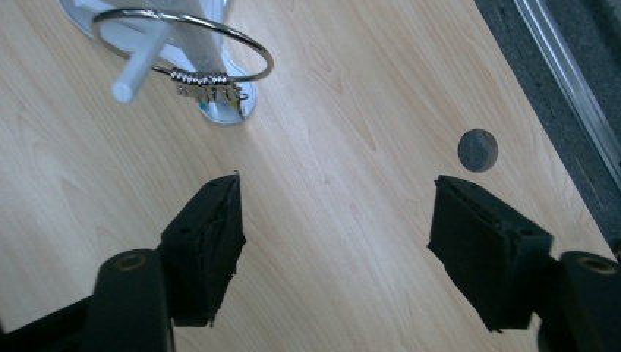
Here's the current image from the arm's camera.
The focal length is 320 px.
1. What's the camera depth reading for the edge rail seen at [569, 72]?
about 1054 mm
2. How far away does pixel [68, 194] sit from the point where this was shot?
about 301 mm
3. What's the depth of pixel [246, 289] in this frame?
about 327 mm
4. How far off is pixel [520, 338] from whoever took this picture?
about 374 mm
5. Using depth, how far is the edge rail seen at [569, 72] from pixel [141, 66]?
about 1354 mm
6. Nearer to camera: pixel [475, 31], or pixel [141, 66]?
pixel [141, 66]
